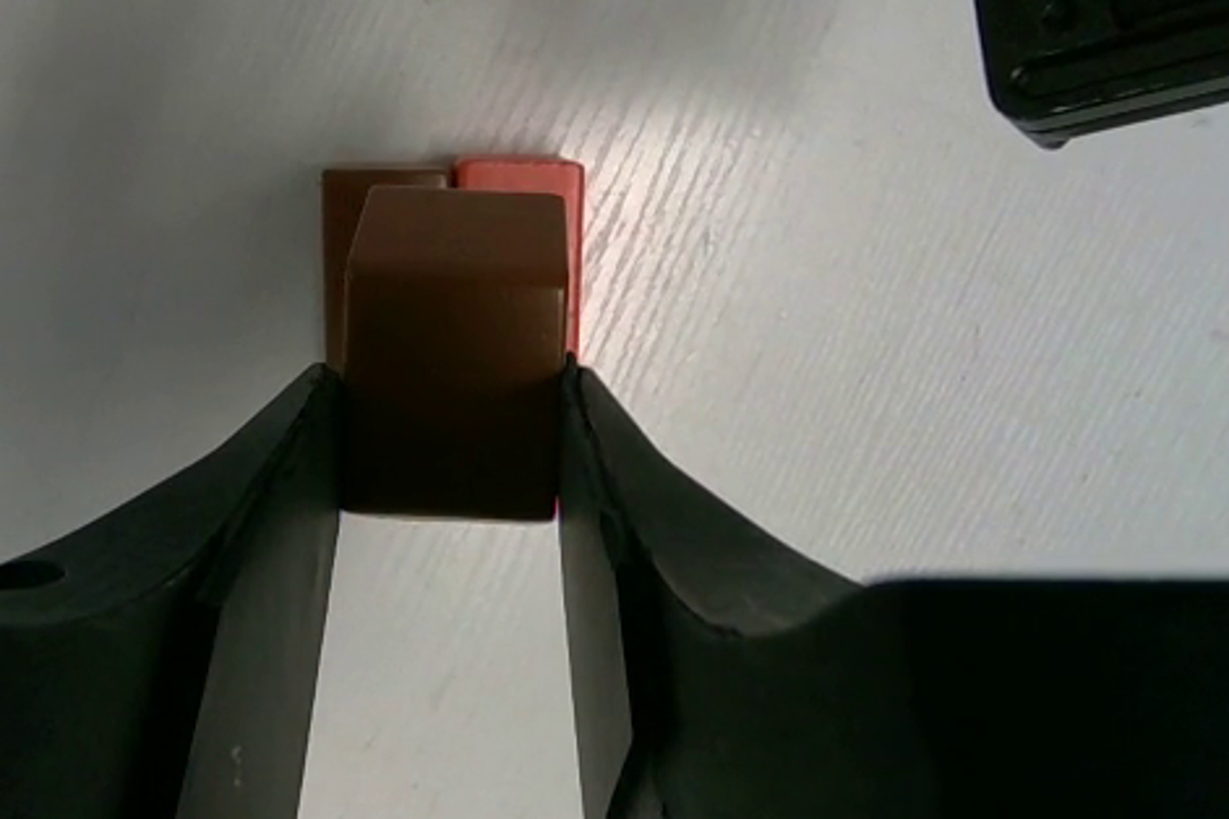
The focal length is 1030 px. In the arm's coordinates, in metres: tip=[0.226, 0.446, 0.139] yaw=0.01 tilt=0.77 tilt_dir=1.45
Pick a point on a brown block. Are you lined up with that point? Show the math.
Brown block: at (457, 277)
Spot straight below the gripper: (453, 387)
Offset right in the picture ≈ 0.000 m
Offset up in the picture ≈ 0.018 m
Picture right, in the arm's axes = (cos(yaw), sin(yaw)) = (cos(0.01), sin(0.01)) = (1.000, 0.010)
Picture up, in the arm's axes = (-sin(yaw), cos(yaw)) = (-0.010, 1.000)
Move = offset right * picture right + offset up * picture up = 0.000 * (1.000, 0.010) + 0.018 * (-0.010, 1.000) = (0.000, 0.018) m
New position = tip + move = (0.226, 0.446) + (0.000, 0.018) = (0.226, 0.464) m
Length of the move = sqrt(0.000^2 + 0.018^2) = 0.018 m
Lined up (within 0.02 m)? 0.018 < 0.02, so yes
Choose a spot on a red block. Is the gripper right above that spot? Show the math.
Red block: at (476, 168)
Spot straight below the gripper: (453, 387)
Offset right in the picture ≈ 0.013 m
Offset up in the picture ≈ 0.030 m
Picture right, in the arm's axes = (cos(yaw), sin(yaw)) = (cos(0.01), sin(0.01)) = (1.000, 0.010)
Picture up, in the arm's axes = (-sin(yaw), cos(yaw)) = (-0.010, 1.000)
Move = offset right * picture right + offset up * picture up = 0.013 * (1.000, 0.010) + 0.030 * (-0.010, 1.000) = (0.013, 0.030) m
New position = tip + move = (0.226, 0.446) + (0.013, 0.030) = (0.239, 0.476) m
Length of the move = sqrt(0.013^2 + 0.030^2) = 0.033 m
Lined up (within 0.02 m)? 0.033 >= 0.02, so no
